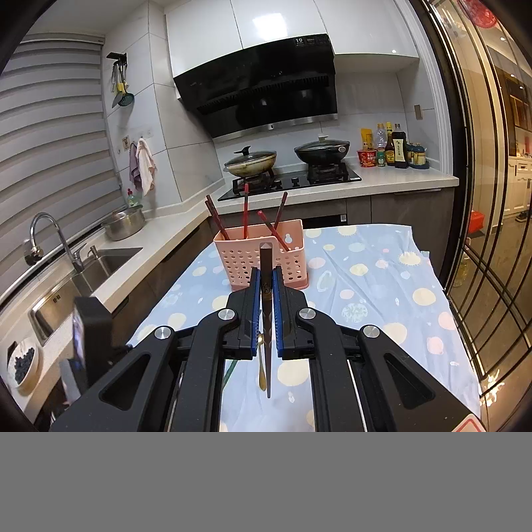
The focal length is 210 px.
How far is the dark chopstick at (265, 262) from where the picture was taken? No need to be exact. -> It's roughly 113 millimetres from the lens.
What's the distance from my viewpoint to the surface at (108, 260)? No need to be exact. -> Depth: 760 millimetres.
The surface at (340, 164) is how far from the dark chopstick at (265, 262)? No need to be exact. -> That's roughly 1070 millimetres.
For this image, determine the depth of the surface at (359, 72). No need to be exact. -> Close to 1020 millimetres.
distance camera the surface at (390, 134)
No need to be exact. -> About 1008 millimetres from the camera.
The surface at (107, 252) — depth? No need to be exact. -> The surface at (107, 252) sits about 779 millimetres away.
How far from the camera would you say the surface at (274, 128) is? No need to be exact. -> Approximately 1282 millimetres.
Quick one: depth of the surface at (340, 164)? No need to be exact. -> It's roughly 1045 millimetres from the lens.
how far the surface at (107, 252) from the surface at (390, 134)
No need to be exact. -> Approximately 1696 millimetres.
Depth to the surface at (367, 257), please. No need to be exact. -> It's 486 millimetres away.
